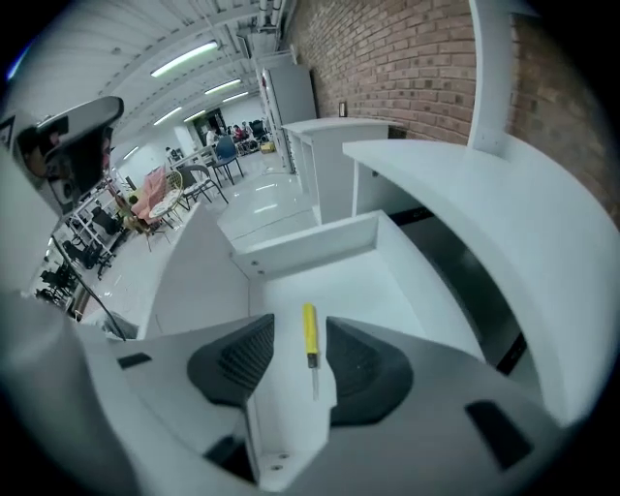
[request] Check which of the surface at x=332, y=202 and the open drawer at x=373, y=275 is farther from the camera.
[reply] surface at x=332, y=202
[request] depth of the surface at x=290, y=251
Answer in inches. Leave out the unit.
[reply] 10.3
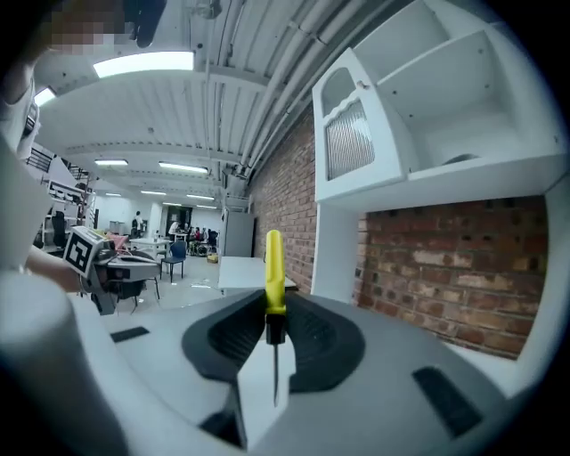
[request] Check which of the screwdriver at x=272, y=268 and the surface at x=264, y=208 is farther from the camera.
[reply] surface at x=264, y=208
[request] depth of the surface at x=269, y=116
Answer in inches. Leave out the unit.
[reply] 56.9
